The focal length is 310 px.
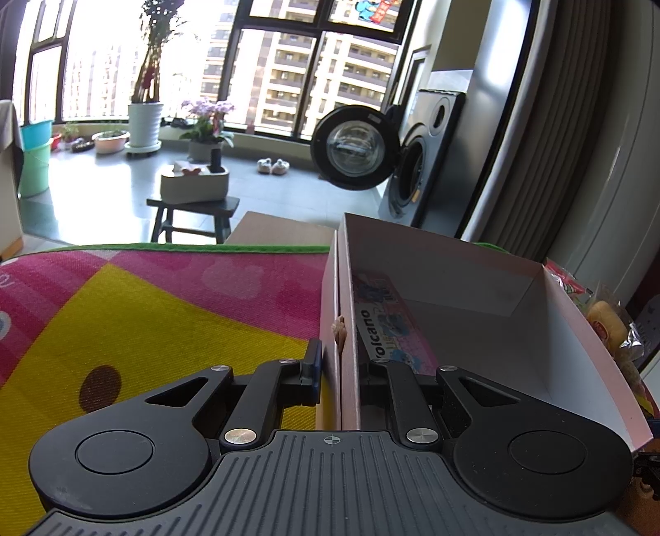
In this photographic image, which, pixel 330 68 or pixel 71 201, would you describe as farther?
pixel 330 68

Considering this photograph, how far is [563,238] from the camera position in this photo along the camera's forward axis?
74.4 cm

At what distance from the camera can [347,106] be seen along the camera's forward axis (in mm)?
1511

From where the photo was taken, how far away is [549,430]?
5.2 cm

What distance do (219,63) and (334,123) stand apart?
1.324 m

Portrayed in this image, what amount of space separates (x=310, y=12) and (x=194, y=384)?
265.0 cm

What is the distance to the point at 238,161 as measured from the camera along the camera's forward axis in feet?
7.195

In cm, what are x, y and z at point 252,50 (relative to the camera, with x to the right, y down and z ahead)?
(-61.6, -176.1, 194.2)

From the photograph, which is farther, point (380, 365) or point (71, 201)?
point (71, 201)

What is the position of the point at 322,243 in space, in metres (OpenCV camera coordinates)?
(-0.008, -0.029, 0.324)

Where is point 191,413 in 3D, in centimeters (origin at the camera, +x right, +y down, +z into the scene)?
(-3.3, 3.4, 6.2)

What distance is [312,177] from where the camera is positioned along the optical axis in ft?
7.280

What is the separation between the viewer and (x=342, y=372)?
10.8 centimetres

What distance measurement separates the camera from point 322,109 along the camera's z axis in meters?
2.249

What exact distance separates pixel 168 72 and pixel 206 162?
981mm

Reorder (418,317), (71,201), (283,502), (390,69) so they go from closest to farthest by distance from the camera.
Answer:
(283,502)
(418,317)
(71,201)
(390,69)

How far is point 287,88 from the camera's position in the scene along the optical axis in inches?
84.80

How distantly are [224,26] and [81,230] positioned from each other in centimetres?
194.0

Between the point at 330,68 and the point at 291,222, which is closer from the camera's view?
the point at 291,222

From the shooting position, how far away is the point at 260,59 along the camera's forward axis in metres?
1.993

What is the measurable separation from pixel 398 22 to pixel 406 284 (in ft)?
7.808

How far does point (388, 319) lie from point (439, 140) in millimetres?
1138

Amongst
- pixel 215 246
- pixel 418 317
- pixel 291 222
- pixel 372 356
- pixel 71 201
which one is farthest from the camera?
pixel 71 201
